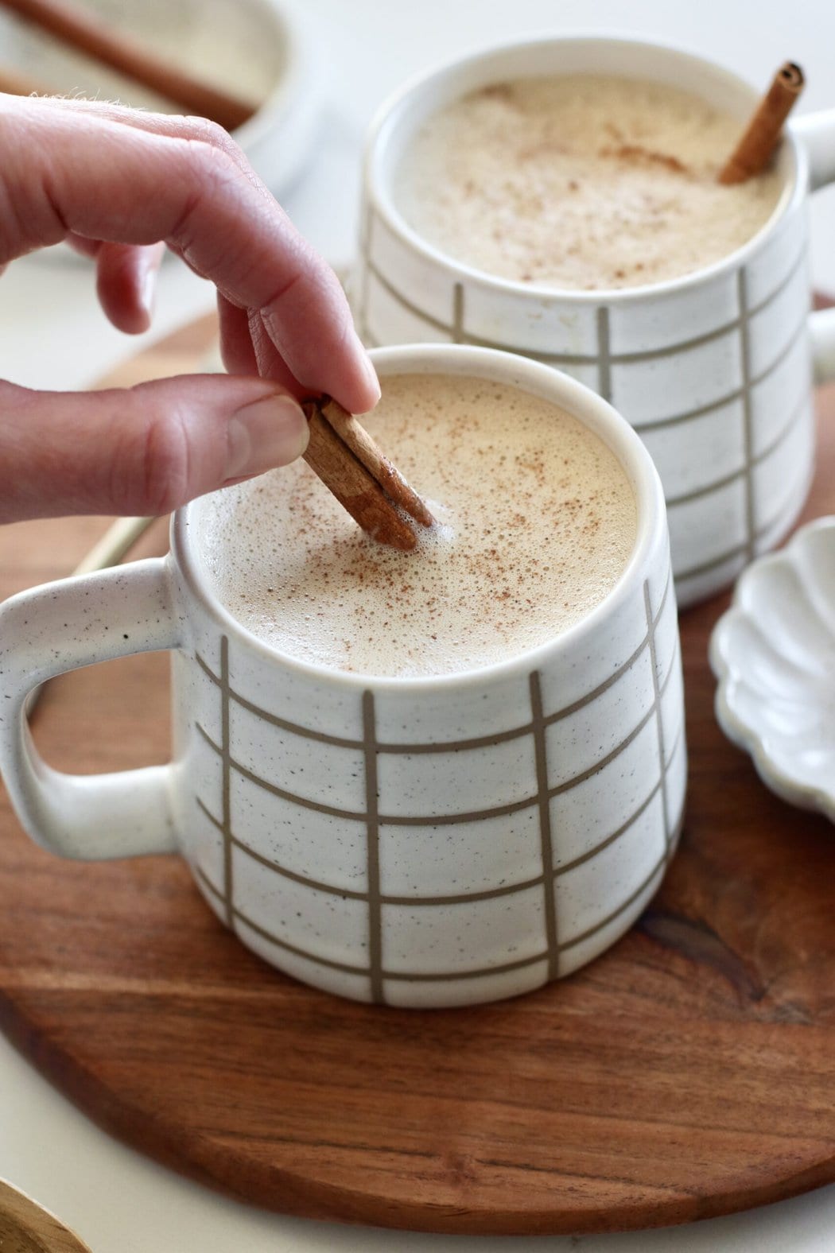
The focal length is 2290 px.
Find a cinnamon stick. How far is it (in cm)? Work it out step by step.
Location: (354, 482)
Endpoints: (302, 406), (406, 550)
Apparent span = √((406 - 302)² + (550 - 406)²) = 178 px
True span ≈ 2.9 cm
Depth = focal length · true span / apparent span = 2290 · 2.9 / 178 = 37.3 cm
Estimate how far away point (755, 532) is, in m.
0.468
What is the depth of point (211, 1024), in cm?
39.8
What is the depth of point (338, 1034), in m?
0.395
